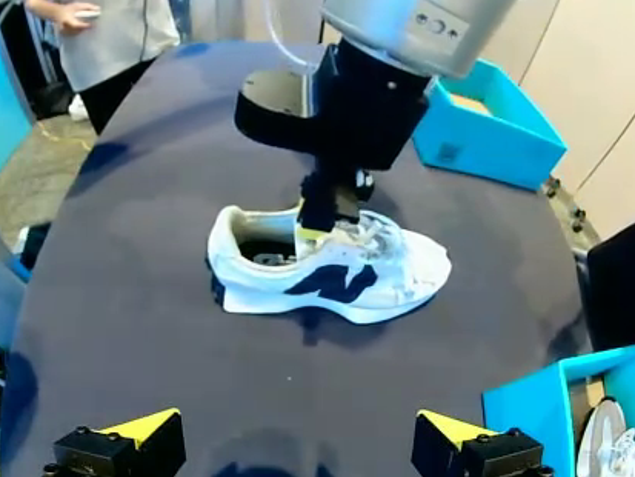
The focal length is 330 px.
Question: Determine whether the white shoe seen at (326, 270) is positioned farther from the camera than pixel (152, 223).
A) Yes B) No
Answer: B) No

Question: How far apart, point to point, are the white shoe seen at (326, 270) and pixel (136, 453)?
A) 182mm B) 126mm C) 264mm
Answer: C) 264mm

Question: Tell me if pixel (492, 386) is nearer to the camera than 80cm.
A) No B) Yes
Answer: B) Yes

